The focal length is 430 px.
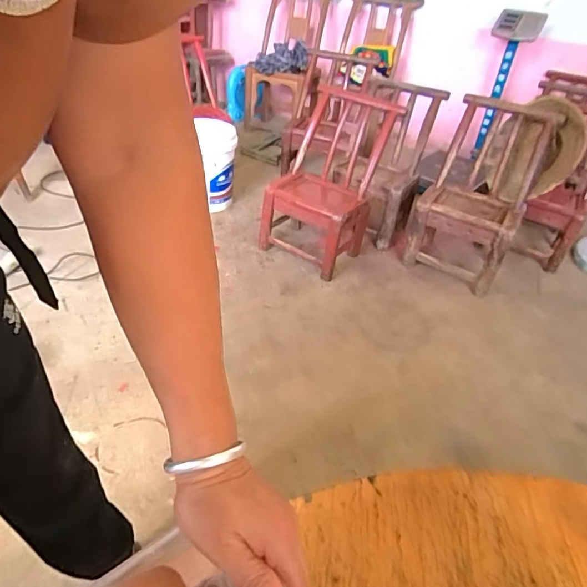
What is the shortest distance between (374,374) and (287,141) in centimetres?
141.2

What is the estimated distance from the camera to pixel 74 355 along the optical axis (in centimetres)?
134.3

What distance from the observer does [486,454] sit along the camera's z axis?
1187mm

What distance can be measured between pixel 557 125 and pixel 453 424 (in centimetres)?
109.5

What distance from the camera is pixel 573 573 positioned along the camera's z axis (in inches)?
15.90

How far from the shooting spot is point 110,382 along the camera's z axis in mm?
1269

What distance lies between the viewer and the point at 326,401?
1.328 meters

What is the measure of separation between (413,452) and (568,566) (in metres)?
0.795

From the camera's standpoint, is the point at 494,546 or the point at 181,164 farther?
the point at 494,546

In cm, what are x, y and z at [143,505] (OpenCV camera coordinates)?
(-36.4, 51.3, 103.7)

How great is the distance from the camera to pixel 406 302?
1703 millimetres

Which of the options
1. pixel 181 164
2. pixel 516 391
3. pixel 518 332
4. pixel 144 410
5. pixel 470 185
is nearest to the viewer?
pixel 181 164

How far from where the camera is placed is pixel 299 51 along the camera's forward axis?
2.571 metres

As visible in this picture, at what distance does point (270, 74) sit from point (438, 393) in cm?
211.2

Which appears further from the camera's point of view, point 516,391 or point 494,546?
point 516,391

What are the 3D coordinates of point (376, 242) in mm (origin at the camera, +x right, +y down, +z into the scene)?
(374, -232, 1929)

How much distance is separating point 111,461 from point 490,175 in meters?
1.663

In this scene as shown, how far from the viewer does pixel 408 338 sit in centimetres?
156.9

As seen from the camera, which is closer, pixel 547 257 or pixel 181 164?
pixel 181 164

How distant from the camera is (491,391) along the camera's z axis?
1369mm

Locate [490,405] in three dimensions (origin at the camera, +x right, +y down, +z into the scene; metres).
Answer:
(0.615, 0.349, 1.334)

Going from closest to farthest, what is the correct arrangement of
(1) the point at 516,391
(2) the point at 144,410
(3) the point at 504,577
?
(3) the point at 504,577, (2) the point at 144,410, (1) the point at 516,391

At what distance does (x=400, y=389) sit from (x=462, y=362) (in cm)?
24.6
